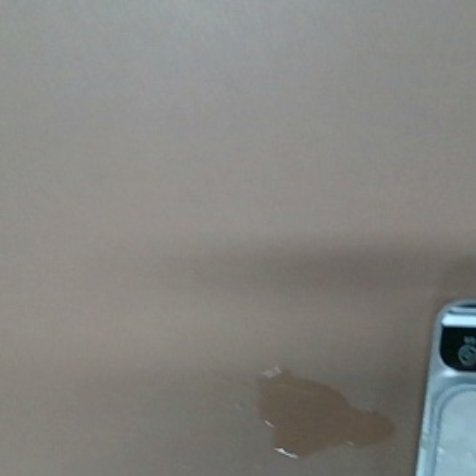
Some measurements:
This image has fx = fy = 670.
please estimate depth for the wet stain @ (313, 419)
The wet stain @ (313, 419) sits about 49.3 cm away.
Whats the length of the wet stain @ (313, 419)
close to 8.8 cm
